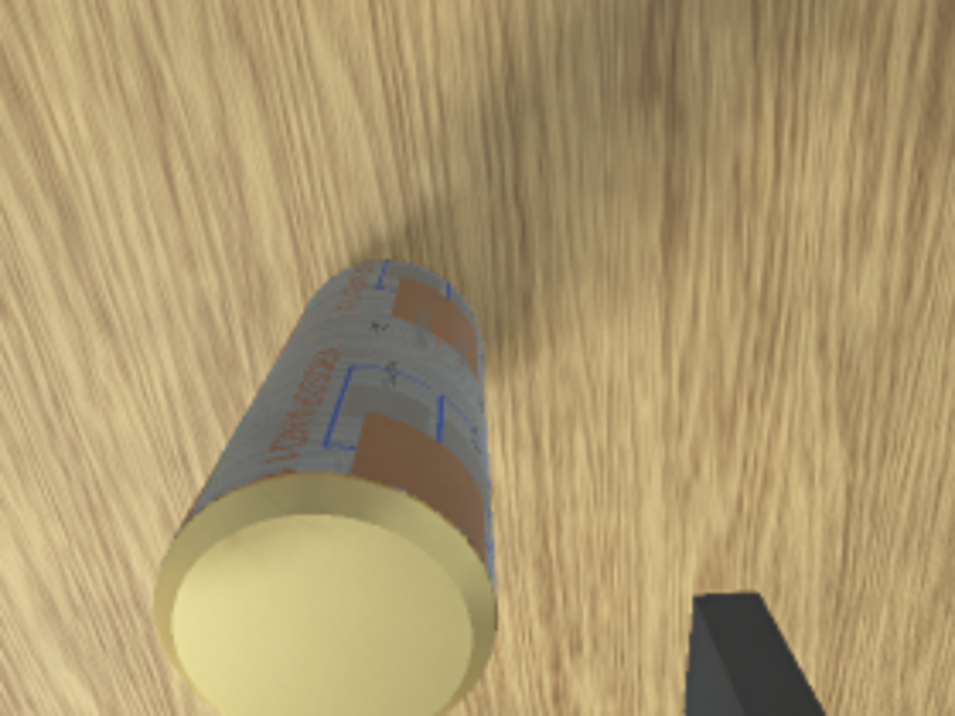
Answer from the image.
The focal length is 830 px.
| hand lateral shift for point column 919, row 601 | 18.2 centimetres to the right |
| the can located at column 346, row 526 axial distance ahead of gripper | 1.3 centimetres |
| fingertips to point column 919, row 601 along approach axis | 14.7 centimetres |
